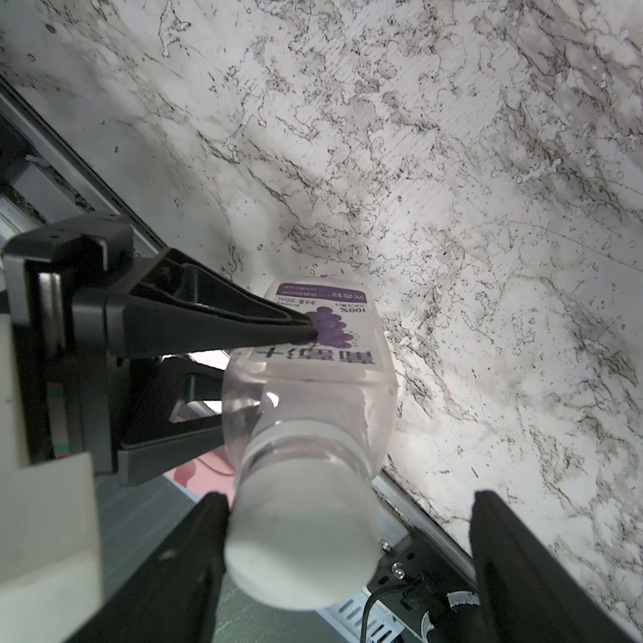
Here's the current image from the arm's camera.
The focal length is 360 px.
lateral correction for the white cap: Left.
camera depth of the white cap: 8.7 centimeters.
